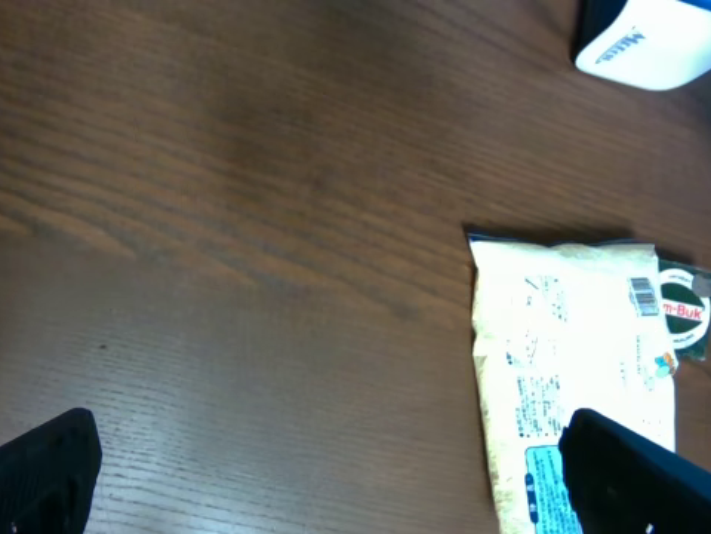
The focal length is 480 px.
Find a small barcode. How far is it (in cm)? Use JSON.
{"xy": [643, 291], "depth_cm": 29.8}
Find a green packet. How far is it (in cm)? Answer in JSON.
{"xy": [689, 282], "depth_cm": 33.0}
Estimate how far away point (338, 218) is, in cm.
30.7
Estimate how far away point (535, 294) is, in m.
0.299
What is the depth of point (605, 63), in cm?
33.0
